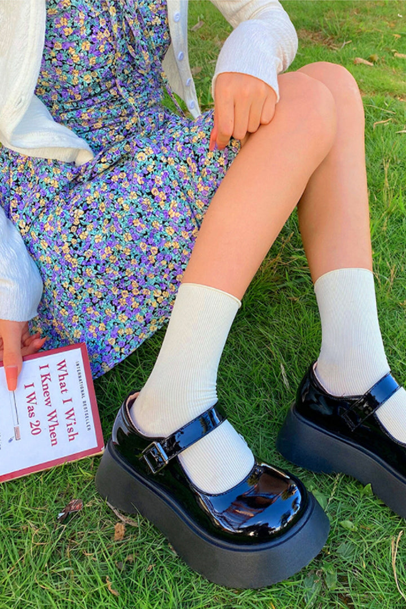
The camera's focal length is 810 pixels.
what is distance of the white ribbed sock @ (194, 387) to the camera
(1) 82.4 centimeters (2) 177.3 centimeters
(1)
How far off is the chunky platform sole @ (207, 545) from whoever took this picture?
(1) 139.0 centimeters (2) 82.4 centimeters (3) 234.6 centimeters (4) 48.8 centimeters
(2)
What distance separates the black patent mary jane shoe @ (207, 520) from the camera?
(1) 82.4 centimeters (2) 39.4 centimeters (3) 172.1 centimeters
(1)
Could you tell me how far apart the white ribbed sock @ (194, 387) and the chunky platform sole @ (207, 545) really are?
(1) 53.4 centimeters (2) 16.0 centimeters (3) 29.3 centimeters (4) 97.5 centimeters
(2)
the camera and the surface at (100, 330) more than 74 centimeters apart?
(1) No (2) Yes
(2)
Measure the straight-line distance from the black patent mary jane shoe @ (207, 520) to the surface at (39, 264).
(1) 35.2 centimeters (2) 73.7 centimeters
(1)
